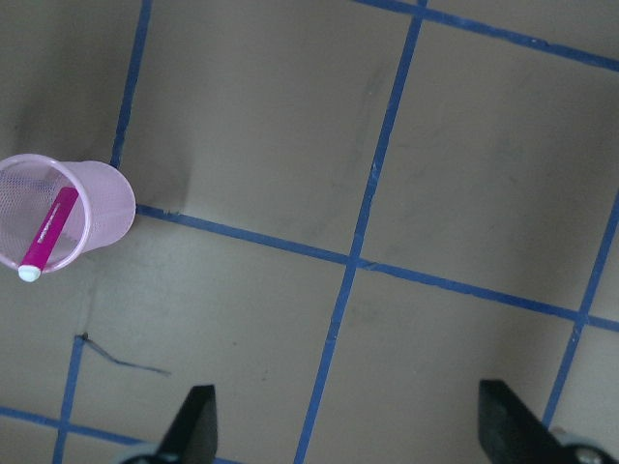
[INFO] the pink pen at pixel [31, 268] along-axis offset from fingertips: 17 cm
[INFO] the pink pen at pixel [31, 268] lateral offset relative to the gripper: Left 22 cm
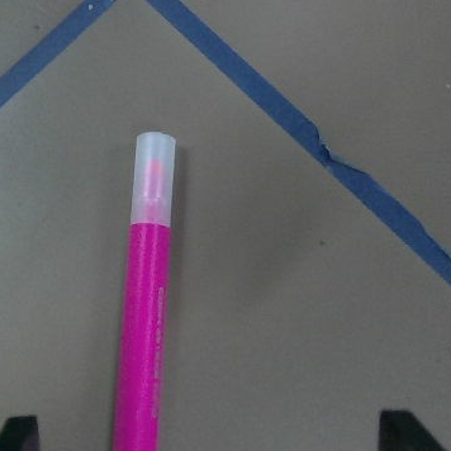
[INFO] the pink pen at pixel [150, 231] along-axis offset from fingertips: 6 cm
